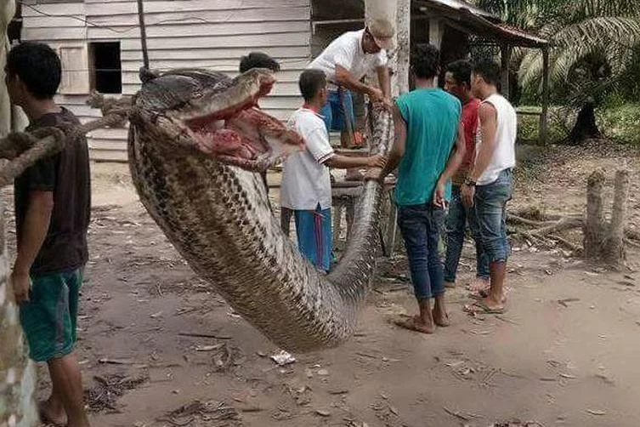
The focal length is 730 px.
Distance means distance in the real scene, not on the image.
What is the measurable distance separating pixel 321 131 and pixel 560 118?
16.2 meters

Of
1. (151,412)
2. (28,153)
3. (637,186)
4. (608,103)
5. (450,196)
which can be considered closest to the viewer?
(28,153)

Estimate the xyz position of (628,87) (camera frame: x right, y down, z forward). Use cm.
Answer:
(766, -313, 1809)

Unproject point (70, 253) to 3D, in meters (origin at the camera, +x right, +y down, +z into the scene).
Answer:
(-1.13, 0.18, 3.32)

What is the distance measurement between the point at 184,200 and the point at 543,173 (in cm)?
1240

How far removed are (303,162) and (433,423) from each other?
1.84 m

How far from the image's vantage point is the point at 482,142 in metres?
5.46

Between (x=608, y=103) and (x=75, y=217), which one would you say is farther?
(x=608, y=103)

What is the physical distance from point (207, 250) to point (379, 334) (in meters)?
3.18

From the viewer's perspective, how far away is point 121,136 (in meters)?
13.8

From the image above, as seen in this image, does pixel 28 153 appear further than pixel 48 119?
No

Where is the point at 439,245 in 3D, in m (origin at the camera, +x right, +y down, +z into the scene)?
(0.89, 0.24, 5.41)

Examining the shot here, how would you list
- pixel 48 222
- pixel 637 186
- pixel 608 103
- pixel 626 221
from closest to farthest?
pixel 48 222, pixel 626 221, pixel 637 186, pixel 608 103

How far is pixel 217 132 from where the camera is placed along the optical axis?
197 centimetres

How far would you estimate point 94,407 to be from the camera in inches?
161

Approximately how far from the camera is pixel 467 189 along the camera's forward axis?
5586mm

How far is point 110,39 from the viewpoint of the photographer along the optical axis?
45.3 ft

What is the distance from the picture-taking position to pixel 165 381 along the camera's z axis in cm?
446

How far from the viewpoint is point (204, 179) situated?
208cm

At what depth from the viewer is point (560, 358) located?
4.89 m

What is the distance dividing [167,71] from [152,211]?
0.42 meters

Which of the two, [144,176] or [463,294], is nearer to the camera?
[144,176]

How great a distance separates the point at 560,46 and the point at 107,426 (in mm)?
16181
